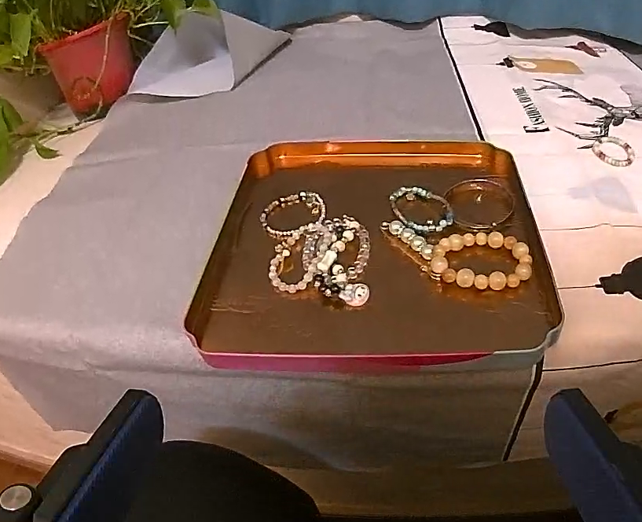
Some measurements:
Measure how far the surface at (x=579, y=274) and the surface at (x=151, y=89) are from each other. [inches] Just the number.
25

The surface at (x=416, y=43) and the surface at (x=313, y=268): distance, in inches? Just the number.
21

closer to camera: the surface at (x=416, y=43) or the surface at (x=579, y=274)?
surface at (x=579, y=274)

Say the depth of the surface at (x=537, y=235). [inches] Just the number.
13

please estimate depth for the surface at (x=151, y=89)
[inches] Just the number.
27

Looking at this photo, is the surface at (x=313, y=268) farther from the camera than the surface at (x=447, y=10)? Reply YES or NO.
NO.

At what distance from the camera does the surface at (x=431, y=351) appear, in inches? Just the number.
12

